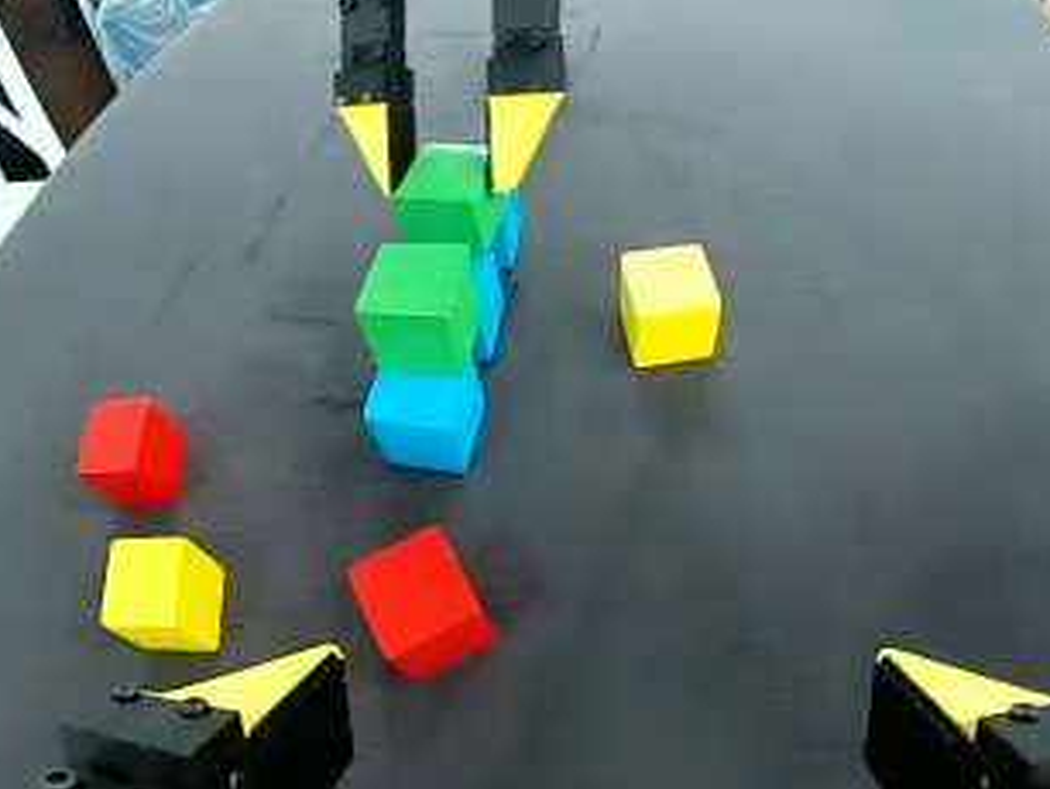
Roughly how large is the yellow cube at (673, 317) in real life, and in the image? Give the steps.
Actual size ≈ 4.2 cm
Edge pixels: (664, 247), (679, 363)
Apparent size = √((679 − 664)² + (363 − 247)²) = 117 px
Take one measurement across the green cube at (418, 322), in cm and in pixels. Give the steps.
Actual size ≈ 4.0 cm
Edge pixels: (418, 245), (418, 372)
Apparent size = 372 − 245 = 127 px
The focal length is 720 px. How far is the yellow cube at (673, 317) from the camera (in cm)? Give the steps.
Distance from the camera = focal length × actual size ÷ apparent size = 720 × 4.2 ÷ 117 = 25.8 cm
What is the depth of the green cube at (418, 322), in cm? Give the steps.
Distance from the camera = focal length × actual size ÷ apparent size = 720 × 4.0 ÷ 127 = 22.7 cm
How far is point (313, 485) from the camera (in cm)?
24.1
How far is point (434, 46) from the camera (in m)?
0.402
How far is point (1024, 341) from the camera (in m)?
0.272
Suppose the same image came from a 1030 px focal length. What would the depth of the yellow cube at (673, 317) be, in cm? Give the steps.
Distance from the camera = focal length × actual size ÷ apparent size = 1030 × 4.2 ÷ 117 = 37.0 cm
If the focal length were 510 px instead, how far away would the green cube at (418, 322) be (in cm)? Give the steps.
Distance from the camera = focal length × actual size ÷ apparent size = 510 × 4.0 ÷ 127 = 16.1 cm
